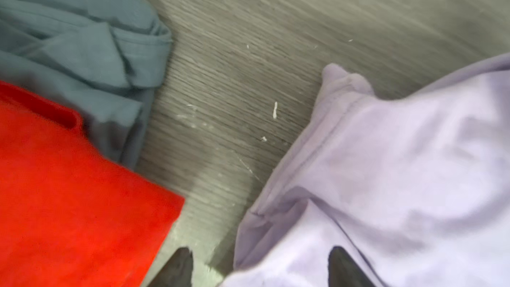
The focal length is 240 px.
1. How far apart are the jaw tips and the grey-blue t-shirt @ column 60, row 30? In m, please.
My estimate: 0.144 m.
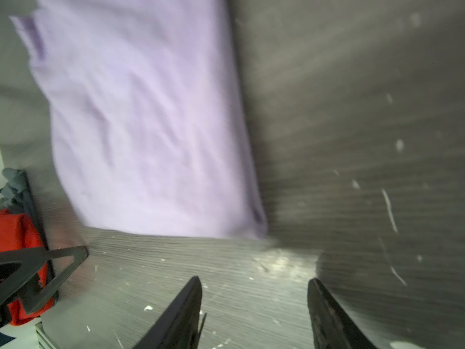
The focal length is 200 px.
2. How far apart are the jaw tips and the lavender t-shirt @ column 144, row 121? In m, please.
My estimate: 0.102 m.
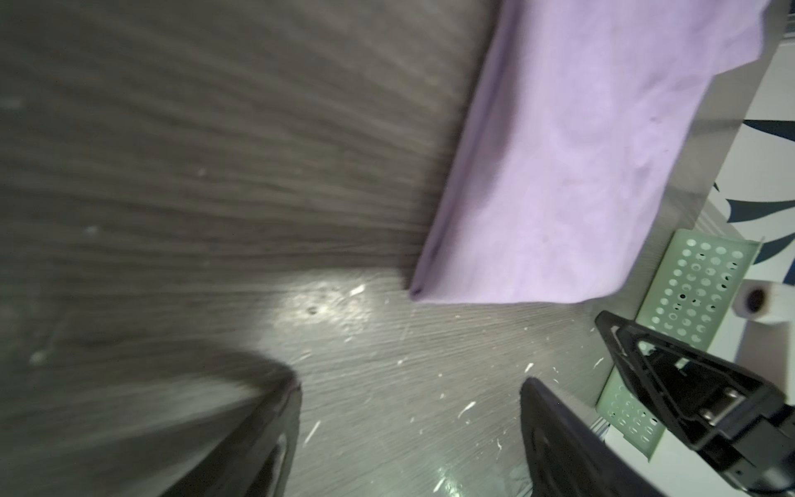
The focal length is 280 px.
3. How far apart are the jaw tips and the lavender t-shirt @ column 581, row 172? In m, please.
My estimate: 0.111 m.
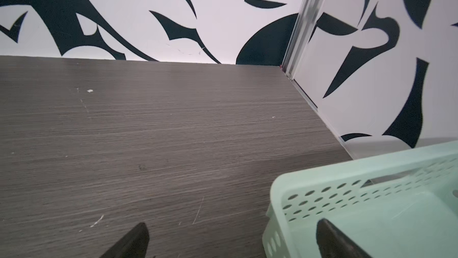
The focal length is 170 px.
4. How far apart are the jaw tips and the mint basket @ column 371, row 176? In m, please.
My estimate: 0.136 m.
